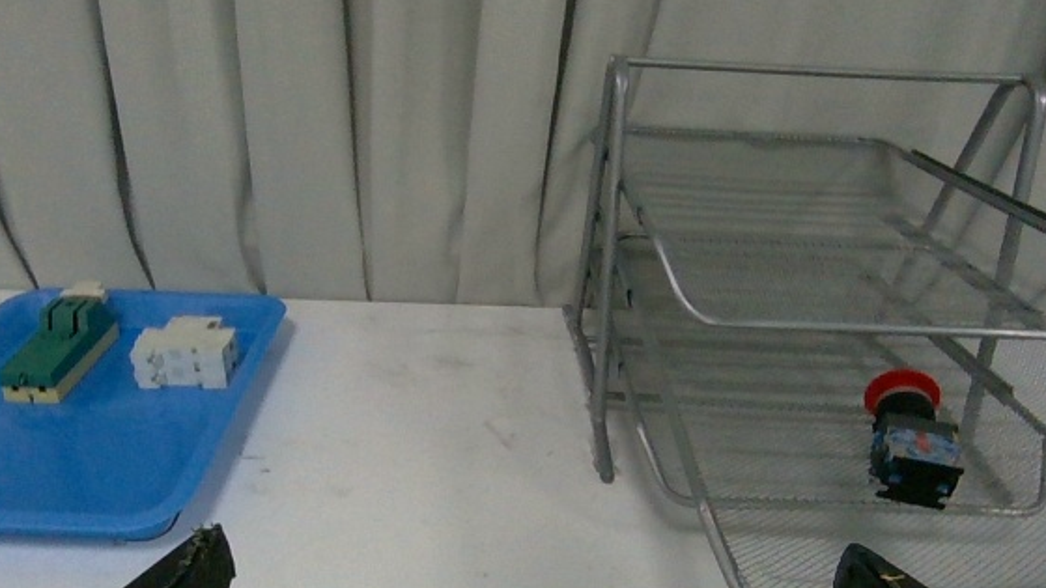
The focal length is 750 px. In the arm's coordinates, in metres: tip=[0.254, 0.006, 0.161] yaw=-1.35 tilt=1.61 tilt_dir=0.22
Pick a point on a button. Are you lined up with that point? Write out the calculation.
Button: pixel (912, 435)
Spot straight below the gripper: below the picture
Gap right in the picture ≈ 0.234 m
Gap up in the picture ≈ 0.245 m
Picture right, in the arm's axes = (cos(yaw), sin(yaw)) = (cos(-1.35), sin(-1.35)) = (0.219, -0.976)
Picture up, in the arm's axes = (-sin(yaw), cos(yaw)) = (0.976, 0.219)
Move = gap right × picture right + gap up × picture up = 0.234 × (0.219, -0.976) + 0.245 × (0.976, 0.219) = (0.290, -0.175) m
Target = tip + move = (0.254, 0.006) + (0.290, -0.175) = (0.544, -0.169) m
Distance to move = √(0.290² + (-0.175)²) = 0.339 m
Lined up (within 0.02 m)? 0.339 ≥ 0.02, so no
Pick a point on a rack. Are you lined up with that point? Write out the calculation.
Rack: pixel (753, 318)
Spot straight below the gripper: below the picture
Gap right in the picture ≈ 0.161 m
Gap up in the picture ≈ 0.299 m
Picture right, in the arm's axes = (cos(yaw), sin(yaw)) = (cos(-1.35), sin(-1.35)) = (0.219, -0.976)
Picture up, in the arm's axes = (-sin(yaw), cos(yaw)) = (0.976, 0.219)
Move = gap right × picture right + gap up × picture up = 0.161 × (0.219, -0.976) + 0.299 × (0.976, 0.219) = (0.327, -0.092) m
Target = tip + move = (0.254, 0.006) + (0.327, -0.092) = (0.581, -0.086) m
Distance to move = √(0.327² + (-0.092)²) = 0.340 m
Lined up (within 0.02 m)? 0.340 ≥ 0.02, so no
